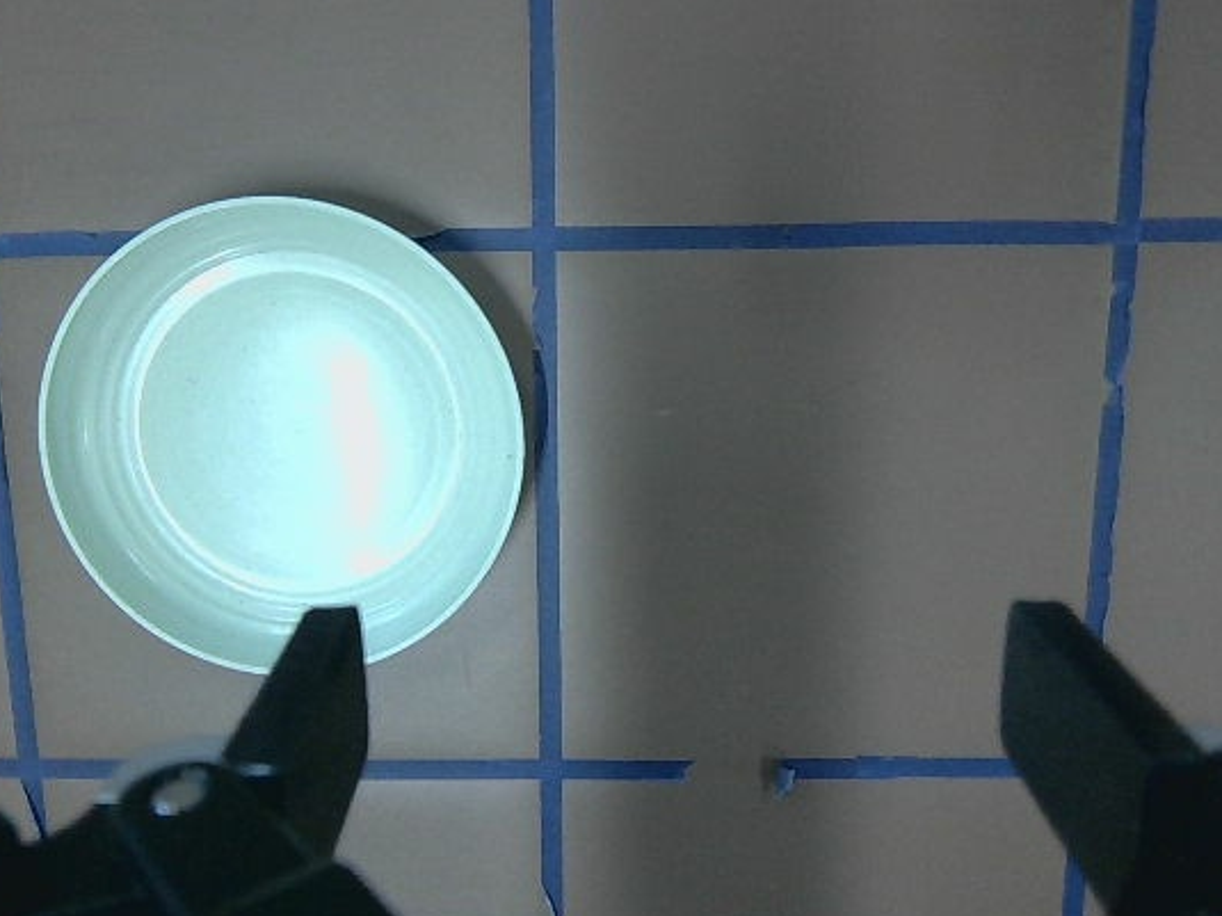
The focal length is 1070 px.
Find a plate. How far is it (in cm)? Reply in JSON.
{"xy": [279, 403], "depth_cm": 44.7}
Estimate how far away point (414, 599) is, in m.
0.45
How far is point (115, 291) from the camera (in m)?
0.42
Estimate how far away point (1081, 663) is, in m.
0.12
